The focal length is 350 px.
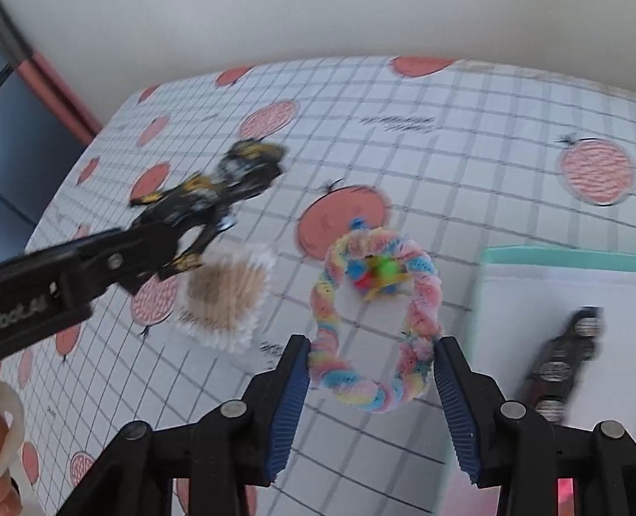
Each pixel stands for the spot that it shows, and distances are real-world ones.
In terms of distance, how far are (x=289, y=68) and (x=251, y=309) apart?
0.330 meters

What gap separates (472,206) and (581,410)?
0.149 metres

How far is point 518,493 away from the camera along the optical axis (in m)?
0.046

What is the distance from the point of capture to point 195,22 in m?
0.496

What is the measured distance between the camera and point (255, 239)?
27.7 cm

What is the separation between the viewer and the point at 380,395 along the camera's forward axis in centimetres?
10.5

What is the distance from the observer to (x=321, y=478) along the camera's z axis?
0.563ft

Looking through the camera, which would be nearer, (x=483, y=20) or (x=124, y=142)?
(x=483, y=20)

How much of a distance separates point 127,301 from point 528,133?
0.396 meters

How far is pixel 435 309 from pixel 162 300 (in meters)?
0.253

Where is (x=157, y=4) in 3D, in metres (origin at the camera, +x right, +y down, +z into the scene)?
(-0.336, -0.483, 0.485)

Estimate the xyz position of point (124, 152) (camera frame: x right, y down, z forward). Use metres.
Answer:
(-0.336, -0.175, 0.505)

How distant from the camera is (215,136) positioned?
1.272 ft

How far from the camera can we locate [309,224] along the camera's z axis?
26.3 centimetres

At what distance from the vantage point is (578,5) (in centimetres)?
19.8

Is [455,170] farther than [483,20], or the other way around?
[483,20]

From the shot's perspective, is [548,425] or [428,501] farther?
[428,501]
